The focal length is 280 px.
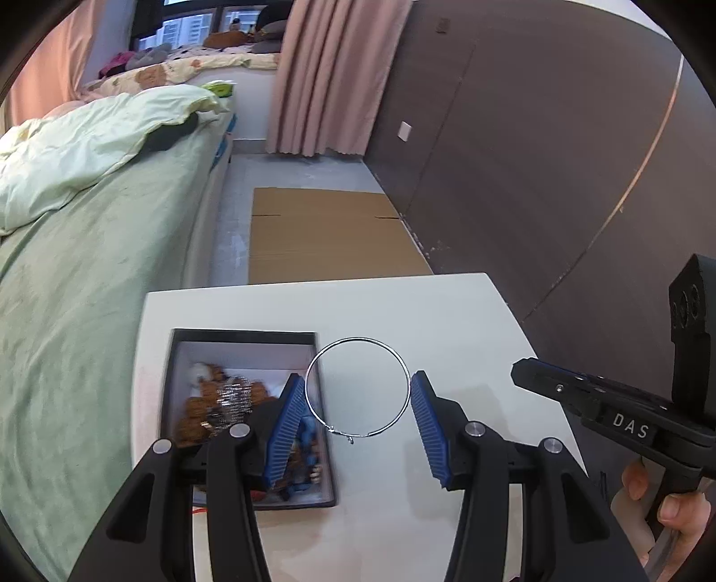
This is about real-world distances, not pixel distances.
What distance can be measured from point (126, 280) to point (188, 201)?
0.843 feet

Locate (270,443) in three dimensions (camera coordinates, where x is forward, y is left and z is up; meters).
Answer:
(0.072, 0.026, -0.041)

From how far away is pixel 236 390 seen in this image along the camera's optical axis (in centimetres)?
17.3

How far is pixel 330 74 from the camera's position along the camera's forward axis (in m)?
1.04

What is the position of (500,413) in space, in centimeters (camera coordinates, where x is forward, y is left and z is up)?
(24.5, -14.8, -11.1)

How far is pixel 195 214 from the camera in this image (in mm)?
507

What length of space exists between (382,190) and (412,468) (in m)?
1.46

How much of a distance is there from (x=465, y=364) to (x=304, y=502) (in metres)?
0.22

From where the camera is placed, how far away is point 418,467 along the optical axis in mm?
199

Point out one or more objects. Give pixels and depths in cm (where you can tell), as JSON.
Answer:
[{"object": "silver chain", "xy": [233, 396]}, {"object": "dark wall", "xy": [560, 156], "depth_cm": 48.2}, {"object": "black jewelry box", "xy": [244, 333], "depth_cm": 18.0}, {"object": "green quilt", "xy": [90, 268]}, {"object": "large silver bangle", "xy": [358, 341]}]

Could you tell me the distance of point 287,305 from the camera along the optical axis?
0.886ft

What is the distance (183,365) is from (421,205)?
3.714ft

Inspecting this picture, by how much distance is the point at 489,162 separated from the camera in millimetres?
720

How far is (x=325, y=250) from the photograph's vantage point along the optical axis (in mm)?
1007

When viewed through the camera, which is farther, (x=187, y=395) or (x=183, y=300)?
(x=183, y=300)

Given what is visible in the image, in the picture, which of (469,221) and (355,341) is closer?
(355,341)

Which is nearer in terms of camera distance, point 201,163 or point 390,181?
point 201,163

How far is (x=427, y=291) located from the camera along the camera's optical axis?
1.083 ft
